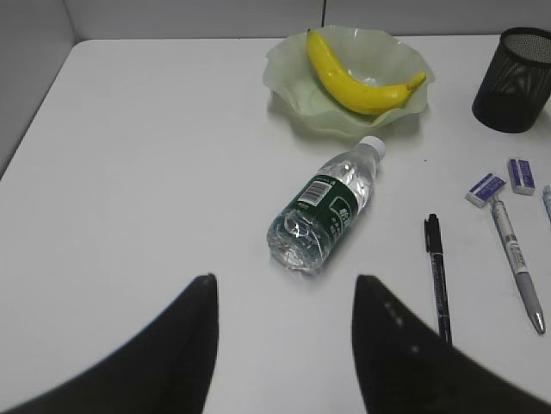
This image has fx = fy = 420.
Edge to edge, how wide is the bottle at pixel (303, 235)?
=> 5.6 centimetres
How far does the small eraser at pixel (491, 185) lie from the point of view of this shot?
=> 46.6 centimetres
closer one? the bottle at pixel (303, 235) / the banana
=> the bottle
